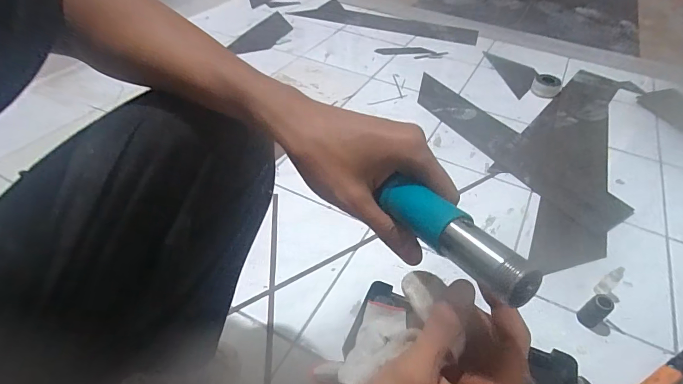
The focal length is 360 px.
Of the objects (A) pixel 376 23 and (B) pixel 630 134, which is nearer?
(B) pixel 630 134

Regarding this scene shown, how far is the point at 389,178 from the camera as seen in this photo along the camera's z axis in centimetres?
25.5

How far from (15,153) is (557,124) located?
155.8cm

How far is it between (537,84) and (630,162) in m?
0.40

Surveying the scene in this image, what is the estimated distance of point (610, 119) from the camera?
3.578 feet

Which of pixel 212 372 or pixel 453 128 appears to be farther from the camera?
pixel 453 128

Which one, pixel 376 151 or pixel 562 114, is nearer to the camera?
pixel 376 151

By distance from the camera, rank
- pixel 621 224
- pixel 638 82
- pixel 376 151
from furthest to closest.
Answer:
pixel 638 82, pixel 621 224, pixel 376 151

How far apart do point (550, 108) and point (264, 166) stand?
3.691 ft

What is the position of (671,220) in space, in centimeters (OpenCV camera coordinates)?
(79.5, 6.9, 81.9)

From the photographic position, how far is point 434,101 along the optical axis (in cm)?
115.5

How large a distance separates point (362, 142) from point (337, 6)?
172.3 centimetres

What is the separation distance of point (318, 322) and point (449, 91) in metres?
0.91

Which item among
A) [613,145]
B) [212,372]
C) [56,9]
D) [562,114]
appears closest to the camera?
[56,9]

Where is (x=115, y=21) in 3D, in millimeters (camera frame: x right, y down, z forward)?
(-184, -140, 314)

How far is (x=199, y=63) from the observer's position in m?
0.29

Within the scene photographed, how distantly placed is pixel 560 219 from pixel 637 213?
0.21 m

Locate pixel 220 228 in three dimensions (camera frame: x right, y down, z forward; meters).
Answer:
(-0.123, 0.038, 0.376)

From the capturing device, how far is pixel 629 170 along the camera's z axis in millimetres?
937

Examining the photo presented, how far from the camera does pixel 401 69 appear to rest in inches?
53.25

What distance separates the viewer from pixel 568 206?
83.2 centimetres

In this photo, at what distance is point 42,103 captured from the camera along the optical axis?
1157 millimetres

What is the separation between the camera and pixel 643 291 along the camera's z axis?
68.5cm
